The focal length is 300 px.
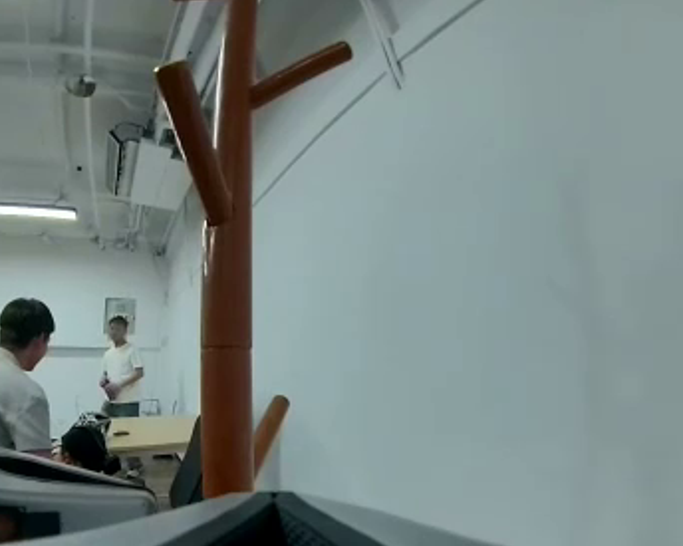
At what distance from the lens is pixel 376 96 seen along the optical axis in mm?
1050

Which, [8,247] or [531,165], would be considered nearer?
[531,165]

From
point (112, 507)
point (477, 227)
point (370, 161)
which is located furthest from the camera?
point (370, 161)

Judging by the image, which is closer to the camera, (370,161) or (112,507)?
(112,507)

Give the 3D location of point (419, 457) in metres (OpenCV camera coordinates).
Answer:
(0.213, 0.442, 0.658)

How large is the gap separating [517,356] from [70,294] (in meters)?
5.334

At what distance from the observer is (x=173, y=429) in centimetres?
177.0

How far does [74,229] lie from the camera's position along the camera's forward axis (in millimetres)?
3448

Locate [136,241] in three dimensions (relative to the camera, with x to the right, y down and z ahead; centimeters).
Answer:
(-328.9, -65.4, 422.4)

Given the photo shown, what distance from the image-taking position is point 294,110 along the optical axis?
1.516 meters

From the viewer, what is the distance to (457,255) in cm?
72.4

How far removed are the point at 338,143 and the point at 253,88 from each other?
1.036 metres

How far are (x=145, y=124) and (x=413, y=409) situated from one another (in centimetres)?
295.7

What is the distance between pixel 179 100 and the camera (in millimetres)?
125

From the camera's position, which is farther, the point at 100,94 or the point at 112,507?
the point at 100,94

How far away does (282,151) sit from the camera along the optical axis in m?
1.555

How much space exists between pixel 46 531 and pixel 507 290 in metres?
0.722

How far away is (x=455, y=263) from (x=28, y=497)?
2.555ft

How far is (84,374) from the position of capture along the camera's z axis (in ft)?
10.961

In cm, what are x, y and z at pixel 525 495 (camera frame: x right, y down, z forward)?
(38.3, 40.2, 45.9)

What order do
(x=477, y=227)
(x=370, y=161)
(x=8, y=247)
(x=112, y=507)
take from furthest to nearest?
(x=8, y=247) → (x=370, y=161) → (x=477, y=227) → (x=112, y=507)

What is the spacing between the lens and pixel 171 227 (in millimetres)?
3968

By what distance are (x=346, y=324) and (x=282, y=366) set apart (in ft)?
1.473
